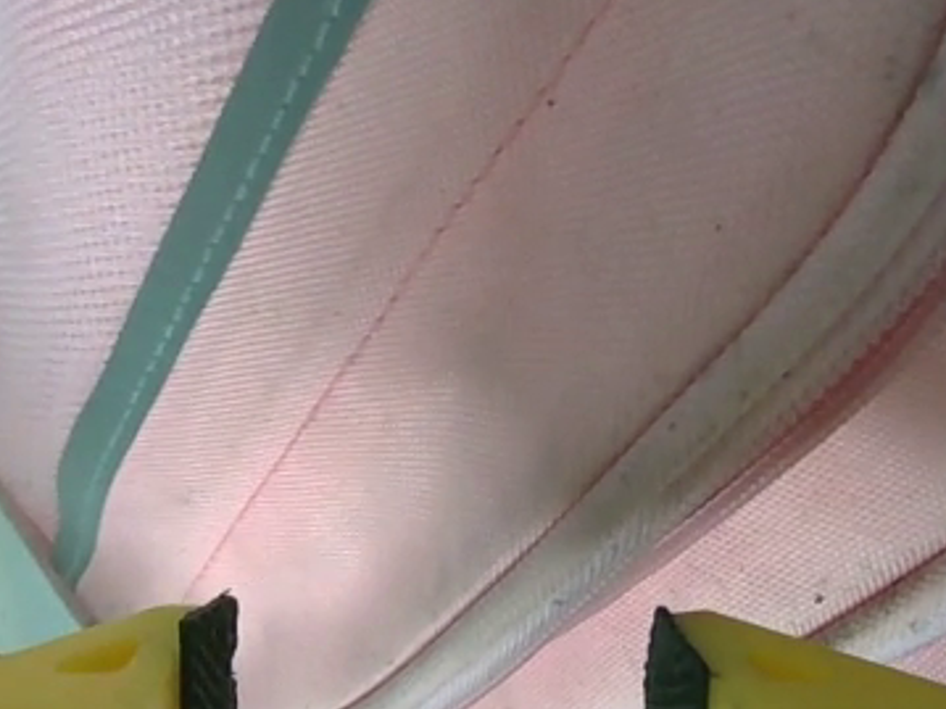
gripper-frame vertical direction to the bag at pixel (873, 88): up
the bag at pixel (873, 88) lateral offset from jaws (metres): right 0.04
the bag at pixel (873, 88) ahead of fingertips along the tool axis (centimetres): 3
